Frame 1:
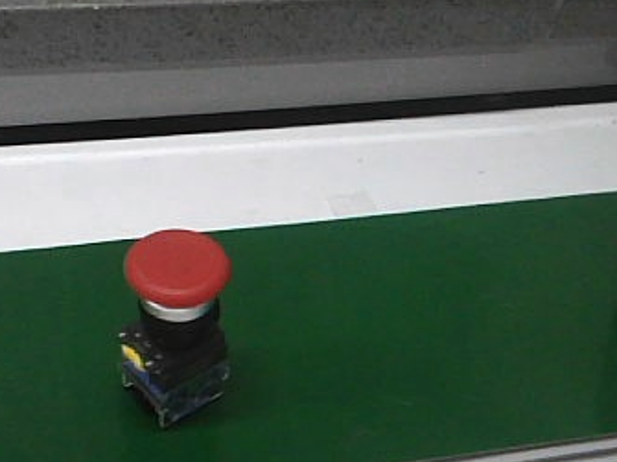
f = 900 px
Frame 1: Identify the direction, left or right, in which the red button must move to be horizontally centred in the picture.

Right

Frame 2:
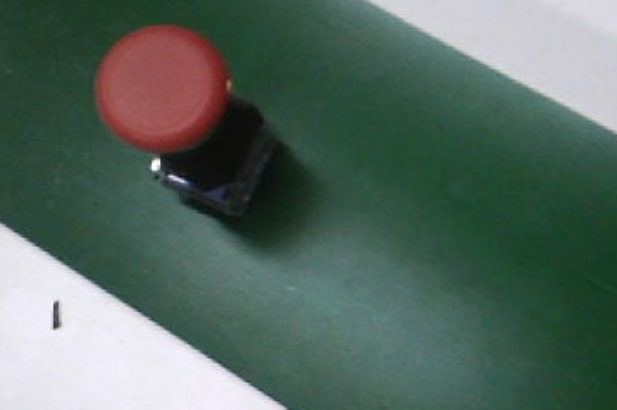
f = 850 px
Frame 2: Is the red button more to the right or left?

Left

